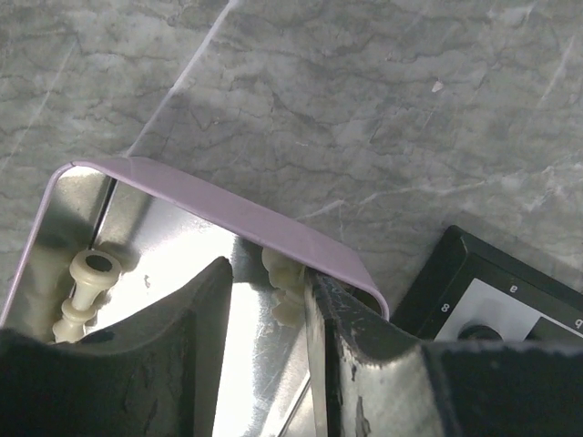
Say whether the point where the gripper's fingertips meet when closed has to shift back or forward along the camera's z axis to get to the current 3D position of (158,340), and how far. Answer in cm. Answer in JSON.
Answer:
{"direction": "back", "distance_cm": 7.6}

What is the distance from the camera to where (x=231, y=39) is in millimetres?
157

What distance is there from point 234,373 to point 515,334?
12.2 cm

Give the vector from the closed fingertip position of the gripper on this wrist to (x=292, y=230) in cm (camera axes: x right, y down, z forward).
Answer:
(1.0, -1.4, 0.4)

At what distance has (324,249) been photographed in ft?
0.49

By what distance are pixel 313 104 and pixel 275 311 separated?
0.09 metres

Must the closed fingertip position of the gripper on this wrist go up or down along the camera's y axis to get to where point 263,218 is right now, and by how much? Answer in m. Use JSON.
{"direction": "up", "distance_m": 0.019}

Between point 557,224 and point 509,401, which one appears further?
point 557,224

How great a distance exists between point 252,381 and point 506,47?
17.9 cm

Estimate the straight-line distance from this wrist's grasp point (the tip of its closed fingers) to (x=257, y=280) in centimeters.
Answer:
2.5

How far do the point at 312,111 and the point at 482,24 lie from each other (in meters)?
0.07

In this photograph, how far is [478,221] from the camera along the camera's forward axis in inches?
6.68

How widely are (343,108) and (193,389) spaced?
12.0cm

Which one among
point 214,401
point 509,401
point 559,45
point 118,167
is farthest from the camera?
point 559,45

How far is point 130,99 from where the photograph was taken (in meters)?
0.16

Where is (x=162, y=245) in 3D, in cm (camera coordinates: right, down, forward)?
(-5.6, 1.2, 16.9)

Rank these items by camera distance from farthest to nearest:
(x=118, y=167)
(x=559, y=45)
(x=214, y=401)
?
1. (x=559, y=45)
2. (x=118, y=167)
3. (x=214, y=401)

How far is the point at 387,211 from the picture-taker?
169 millimetres

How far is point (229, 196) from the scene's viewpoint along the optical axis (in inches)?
6.27

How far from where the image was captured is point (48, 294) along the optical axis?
15.4 cm

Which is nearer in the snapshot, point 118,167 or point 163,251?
point 118,167

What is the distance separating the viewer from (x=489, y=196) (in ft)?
0.55

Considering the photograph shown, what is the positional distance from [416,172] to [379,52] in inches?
2.01

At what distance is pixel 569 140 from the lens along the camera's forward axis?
0.537 ft

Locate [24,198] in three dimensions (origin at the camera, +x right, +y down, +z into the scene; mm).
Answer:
(-117, -9, 169)

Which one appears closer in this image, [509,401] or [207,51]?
[509,401]

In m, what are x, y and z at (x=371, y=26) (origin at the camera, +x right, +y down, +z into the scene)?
(0.032, -0.076, 0.156)
